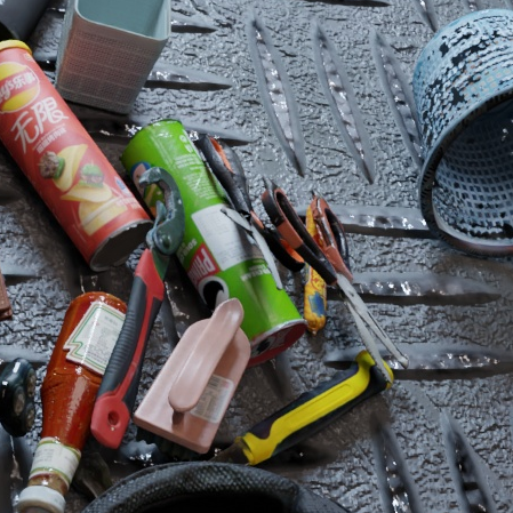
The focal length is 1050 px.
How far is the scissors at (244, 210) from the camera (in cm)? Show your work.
Edges: (199, 134), (296, 275)
True size parallel to the image plane ≈ 15.1 cm
Size in pixels = √((296 - 199)² + (275 - 134)²) = 171 px
Depth = focal length · true size / size in pixels = 1050 · 15.1 / 171 = 92.7 cm
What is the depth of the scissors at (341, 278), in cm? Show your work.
Edges: (267, 213), (407, 358)
True size parallel to the image plane ≈ 18.7 cm
Size in pixels = √((407 - 267)² + (358 - 213)²) = 202 px
Depth = focal length · true size / size in pixels = 1050 · 18.7 / 202 = 97.2 cm
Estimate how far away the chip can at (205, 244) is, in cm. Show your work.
Edges: (138, 133), (286, 349)
True size parallel to the image plane ≈ 23.9 cm
Size in pixels = √((286 - 138)² + (349 - 133)²) = 262 px
Depth = focal length · true size / size in pixels = 1050 · 23.9 / 262 = 95.8 cm
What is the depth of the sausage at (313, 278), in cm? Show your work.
Edges: (314, 201), (312, 334)
True size parallel to the image plane ≈ 12.9 cm
Size in pixels = √((314 - 312)² + (334 - 201)²) = 133 px
Depth = focal length · true size / size in pixels = 1050 · 12.9 / 133 = 101.8 cm
